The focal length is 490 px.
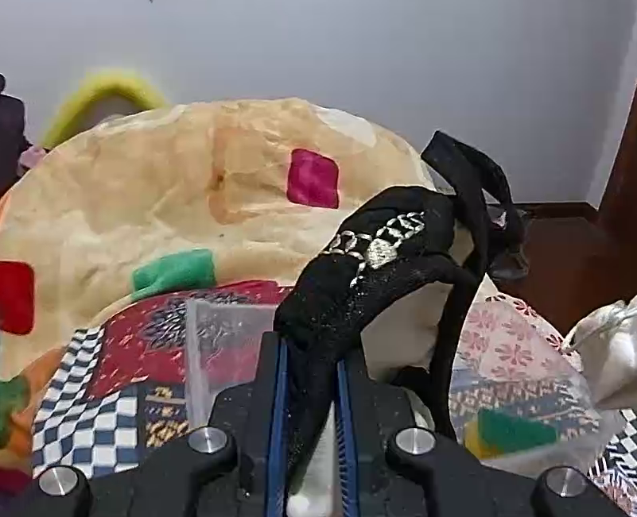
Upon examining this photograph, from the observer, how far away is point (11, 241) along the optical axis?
21.51 inches

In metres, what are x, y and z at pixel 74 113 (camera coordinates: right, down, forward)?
(-0.727, -0.422, 1.277)

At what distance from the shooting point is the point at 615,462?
321mm

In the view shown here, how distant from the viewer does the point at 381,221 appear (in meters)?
0.126

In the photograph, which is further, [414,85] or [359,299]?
[414,85]

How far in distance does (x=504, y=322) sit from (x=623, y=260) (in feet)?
5.742

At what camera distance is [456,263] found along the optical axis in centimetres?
12.8

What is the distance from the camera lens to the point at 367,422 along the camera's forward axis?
0.087 meters

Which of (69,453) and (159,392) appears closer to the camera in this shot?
(69,453)

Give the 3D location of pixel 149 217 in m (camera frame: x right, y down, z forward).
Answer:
(-0.230, -0.053, 0.635)

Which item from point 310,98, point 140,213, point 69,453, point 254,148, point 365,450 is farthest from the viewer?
point 310,98

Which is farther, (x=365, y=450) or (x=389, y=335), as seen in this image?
(x=389, y=335)

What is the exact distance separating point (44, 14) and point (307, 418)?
4.825 feet

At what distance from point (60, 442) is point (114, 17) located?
50.73 inches

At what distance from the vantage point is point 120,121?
2.362ft

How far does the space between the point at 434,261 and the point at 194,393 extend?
161 mm

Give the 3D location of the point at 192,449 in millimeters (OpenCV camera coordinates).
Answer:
(-21, 33, 77)

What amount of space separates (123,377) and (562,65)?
198.1cm

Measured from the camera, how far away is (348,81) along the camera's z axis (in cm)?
151.6

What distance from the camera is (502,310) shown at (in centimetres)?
58.6

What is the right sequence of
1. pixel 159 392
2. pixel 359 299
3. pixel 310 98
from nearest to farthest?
1. pixel 359 299
2. pixel 159 392
3. pixel 310 98

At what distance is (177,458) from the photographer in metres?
0.075
